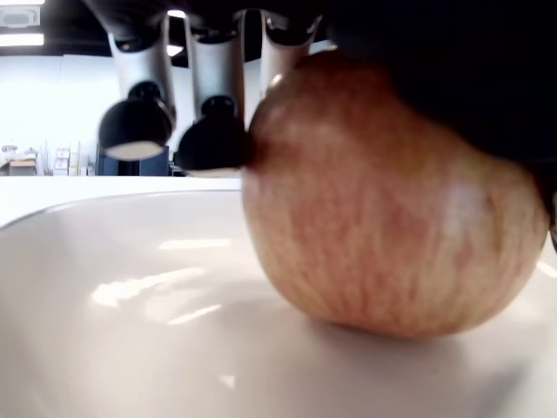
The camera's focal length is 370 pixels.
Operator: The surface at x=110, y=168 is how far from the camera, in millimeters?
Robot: Close to 4376 millimeters.
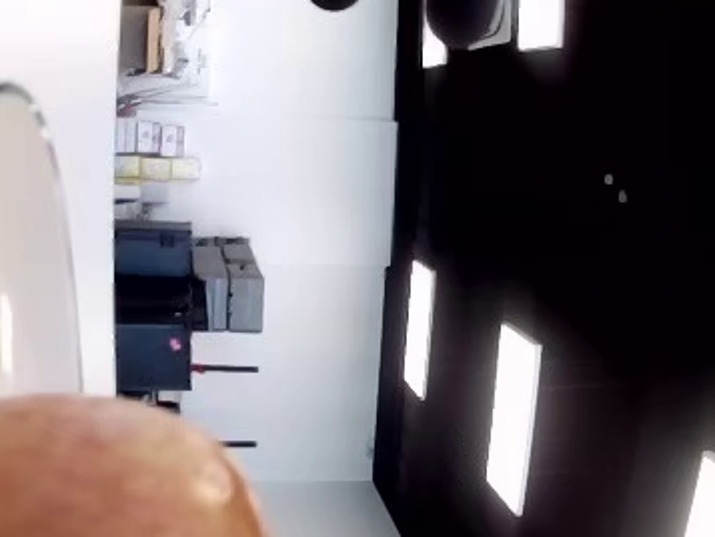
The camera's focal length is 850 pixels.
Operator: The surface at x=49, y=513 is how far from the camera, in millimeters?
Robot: Close to 95 millimeters.
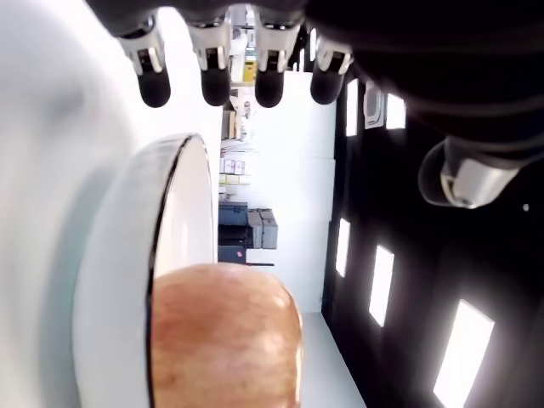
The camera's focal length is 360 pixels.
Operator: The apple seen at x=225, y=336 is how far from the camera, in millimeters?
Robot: Close to 99 millimeters.
